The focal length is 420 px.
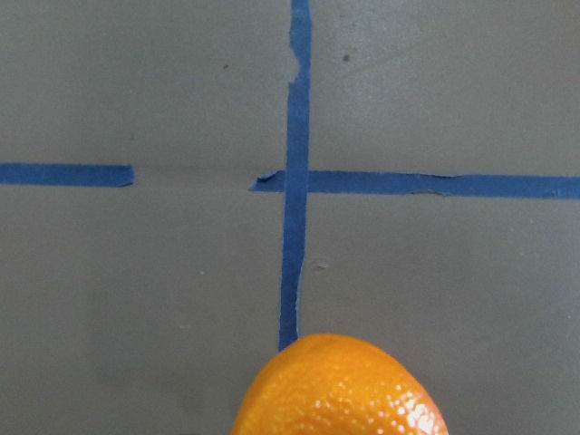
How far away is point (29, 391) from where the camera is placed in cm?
17.8

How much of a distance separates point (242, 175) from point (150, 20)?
0.086 m

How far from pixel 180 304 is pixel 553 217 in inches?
6.51

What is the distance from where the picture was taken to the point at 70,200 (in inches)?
7.33

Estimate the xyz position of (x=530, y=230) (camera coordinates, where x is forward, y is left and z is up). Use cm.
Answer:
(18.1, -10.3, -0.6)

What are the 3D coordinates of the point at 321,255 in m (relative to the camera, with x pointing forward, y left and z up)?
(0.181, -0.013, -0.017)

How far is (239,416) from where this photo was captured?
147mm

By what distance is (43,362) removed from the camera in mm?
179

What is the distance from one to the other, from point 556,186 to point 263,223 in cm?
12.9

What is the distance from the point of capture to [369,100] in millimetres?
188

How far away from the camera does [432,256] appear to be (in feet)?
0.592

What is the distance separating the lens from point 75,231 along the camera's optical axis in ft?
0.606

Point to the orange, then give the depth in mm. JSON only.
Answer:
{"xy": [341, 389], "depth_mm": 130}

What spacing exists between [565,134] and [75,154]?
219 millimetres

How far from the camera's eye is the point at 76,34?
19.5cm
